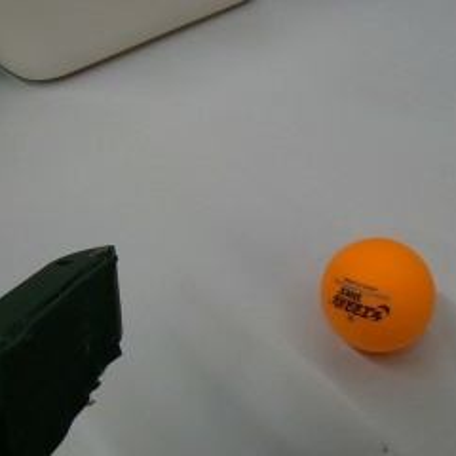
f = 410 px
From this photo, how wide is the orange ball at 379,287?

1.4 in

